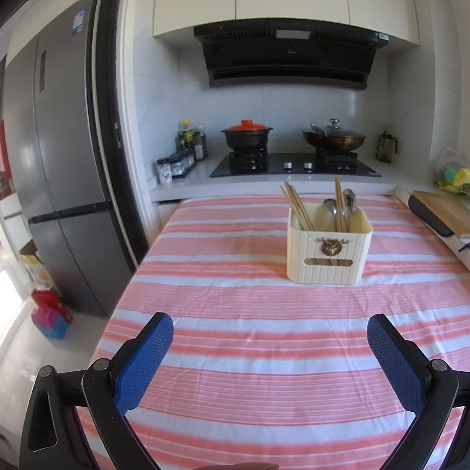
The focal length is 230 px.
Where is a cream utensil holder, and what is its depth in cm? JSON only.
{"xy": [323, 256], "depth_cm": 42.8}
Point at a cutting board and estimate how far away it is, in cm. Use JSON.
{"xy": [449, 209], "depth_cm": 60.2}
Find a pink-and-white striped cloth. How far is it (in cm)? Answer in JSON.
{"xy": [269, 370], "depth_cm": 31.4}
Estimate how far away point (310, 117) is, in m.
1.197
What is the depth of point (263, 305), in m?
0.424
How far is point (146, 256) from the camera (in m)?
0.554
